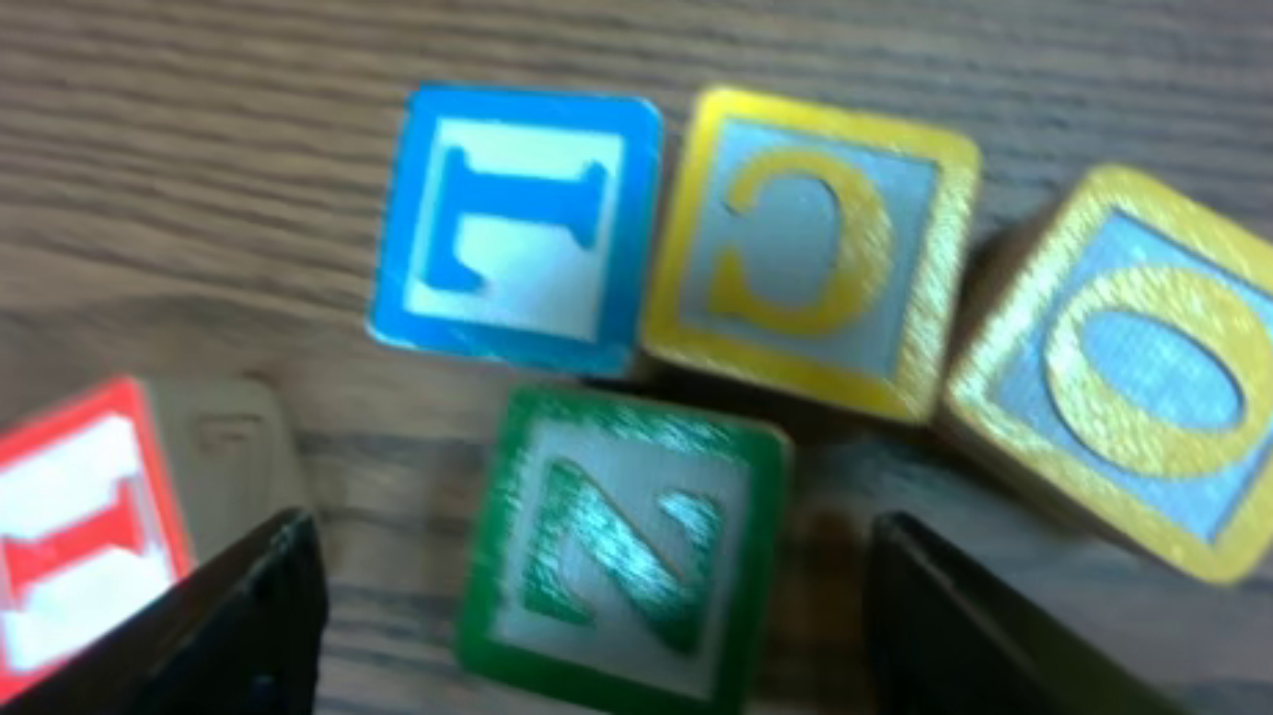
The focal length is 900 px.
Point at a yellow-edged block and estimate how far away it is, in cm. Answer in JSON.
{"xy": [807, 263], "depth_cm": 9.1}
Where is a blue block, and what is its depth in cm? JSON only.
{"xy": [526, 167], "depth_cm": 9.9}
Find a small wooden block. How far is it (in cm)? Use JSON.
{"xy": [636, 498], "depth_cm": 9.0}
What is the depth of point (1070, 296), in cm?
8.6
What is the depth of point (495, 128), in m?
0.101
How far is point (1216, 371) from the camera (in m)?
0.082
